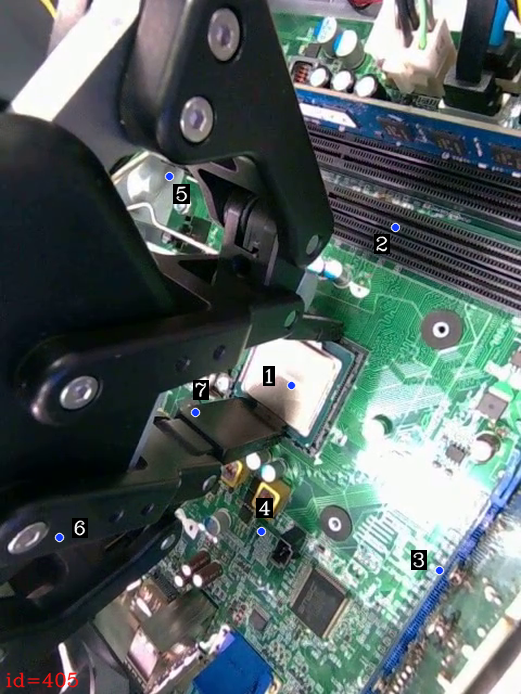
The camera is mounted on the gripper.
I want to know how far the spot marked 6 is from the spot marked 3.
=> I get 4.4 inches.
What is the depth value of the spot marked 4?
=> It's roughly 6.5 inches from the lens.
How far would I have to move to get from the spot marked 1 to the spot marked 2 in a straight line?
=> Straight line: 2.4 inches.
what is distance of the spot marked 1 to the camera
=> Depth: 5.9 inches.
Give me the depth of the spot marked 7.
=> Roughly 5.4 inches from the viewpoint.
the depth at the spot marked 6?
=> Roughly 2.9 inches.
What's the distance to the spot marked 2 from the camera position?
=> Looks like 5.2 inches.
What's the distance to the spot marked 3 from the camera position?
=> 5.1 inches, roughly.
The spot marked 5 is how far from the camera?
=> Looks like 8.0 inches.
